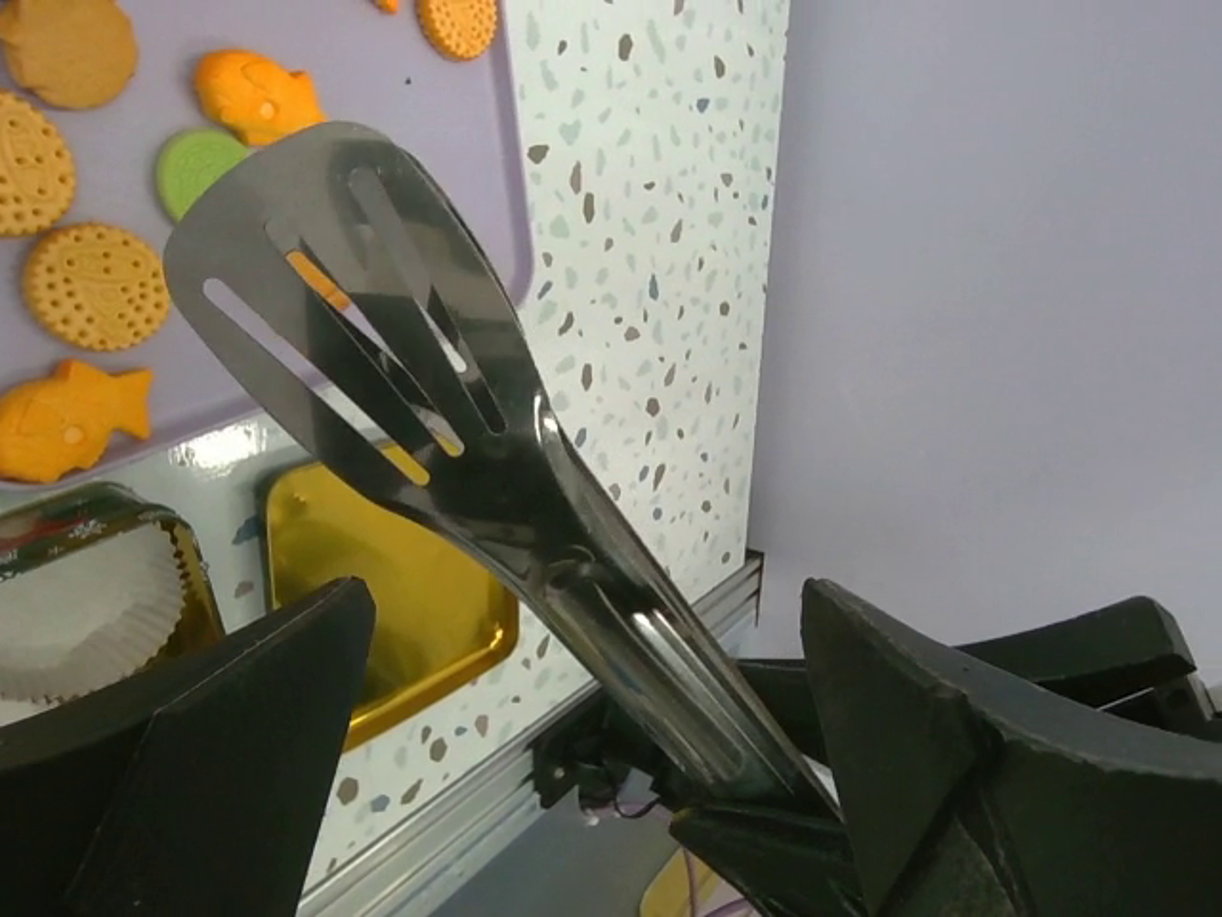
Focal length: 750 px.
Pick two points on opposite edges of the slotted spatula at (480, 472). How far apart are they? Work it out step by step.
Actual size ~ 16.8 cm
Edge pixels: (243, 163), (732, 799)
Size in the image = sqrt((732 - 243)**2 + (799 - 163)**2) = 802 px
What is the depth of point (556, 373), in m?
0.525
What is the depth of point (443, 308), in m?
0.125
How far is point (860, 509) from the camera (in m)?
0.801
